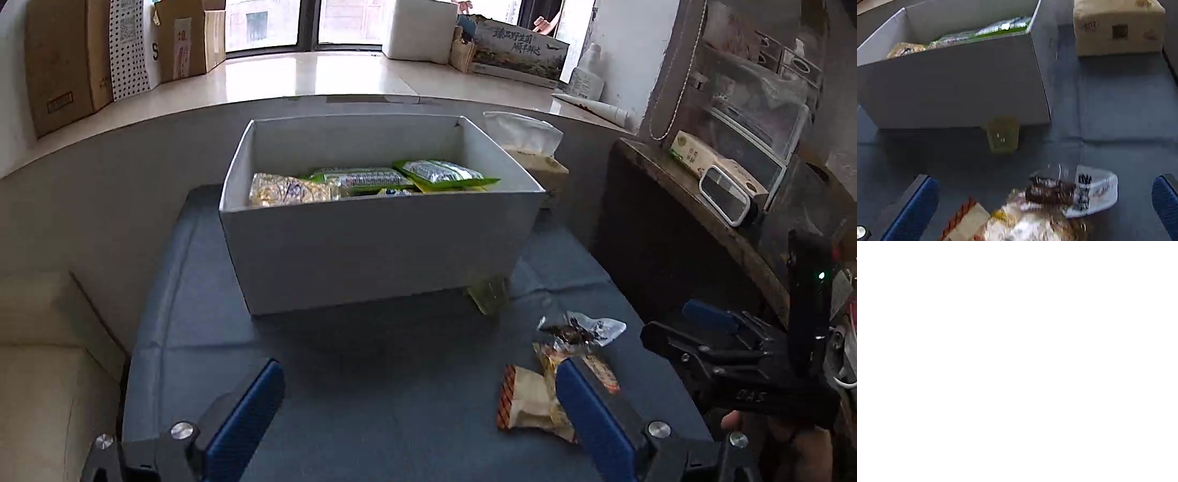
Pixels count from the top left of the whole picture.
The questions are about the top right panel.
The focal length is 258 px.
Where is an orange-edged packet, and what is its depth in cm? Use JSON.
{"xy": [960, 226], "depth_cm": 20.8}
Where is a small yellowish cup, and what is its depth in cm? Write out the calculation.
Position in the image: (1002, 134)
Edge pixels: (1002, 116), (1002, 153)
Span in pixels = 153 - 116 = 37 px
True span: about 4.2 cm
Distance = focal length * true span / span in pixels = 258 * 4.2 / 37 = 29.3 cm
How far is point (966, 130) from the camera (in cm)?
31.8
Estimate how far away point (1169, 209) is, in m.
0.09
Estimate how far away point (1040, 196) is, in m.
0.20
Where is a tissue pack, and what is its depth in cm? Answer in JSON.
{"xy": [1119, 23], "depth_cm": 34.3}
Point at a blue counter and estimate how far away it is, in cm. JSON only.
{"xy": [1131, 115], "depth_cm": 28.8}
